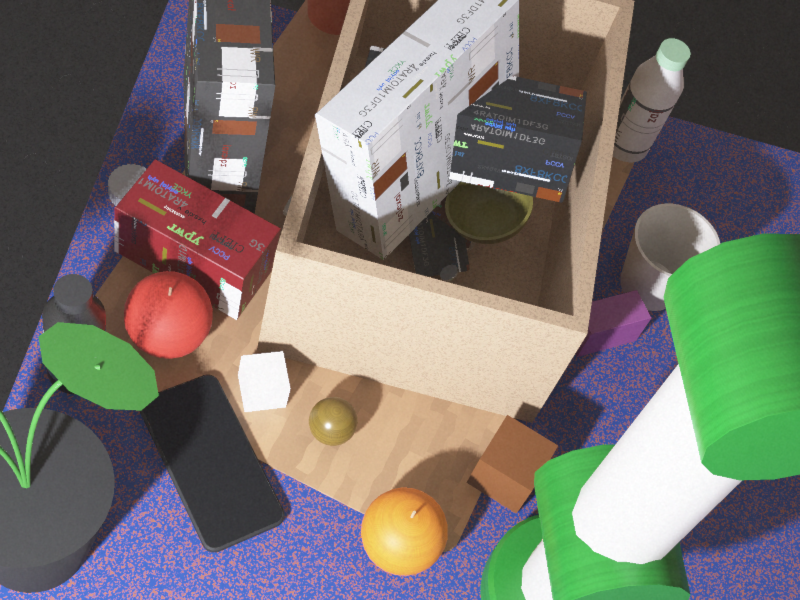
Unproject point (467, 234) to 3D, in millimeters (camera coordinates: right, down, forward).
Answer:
(61, -59, 1226)

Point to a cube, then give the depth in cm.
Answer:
(263, 381), 117.6 cm

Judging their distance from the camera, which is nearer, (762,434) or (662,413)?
(762,434)

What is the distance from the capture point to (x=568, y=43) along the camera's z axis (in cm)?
134.9

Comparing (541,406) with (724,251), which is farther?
(541,406)

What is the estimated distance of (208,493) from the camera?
1146mm

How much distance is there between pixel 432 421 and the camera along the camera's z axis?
48.34 inches

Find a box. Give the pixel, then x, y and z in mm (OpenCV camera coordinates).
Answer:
(412, 118), at (10, -149, 1120)

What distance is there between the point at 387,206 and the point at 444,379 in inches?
6.51

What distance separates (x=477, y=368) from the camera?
118.2 centimetres

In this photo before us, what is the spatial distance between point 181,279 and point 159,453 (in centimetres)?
15.1

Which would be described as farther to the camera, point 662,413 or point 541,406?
point 541,406

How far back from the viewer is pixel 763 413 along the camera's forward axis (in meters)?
0.726

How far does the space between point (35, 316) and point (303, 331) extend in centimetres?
83.5

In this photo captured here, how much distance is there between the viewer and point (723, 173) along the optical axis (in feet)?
4.729

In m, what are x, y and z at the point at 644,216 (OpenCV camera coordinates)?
(0.232, -0.079, 1.292)

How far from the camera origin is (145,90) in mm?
1359

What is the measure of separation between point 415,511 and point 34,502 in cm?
29.8

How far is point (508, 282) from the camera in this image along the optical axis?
1.315m
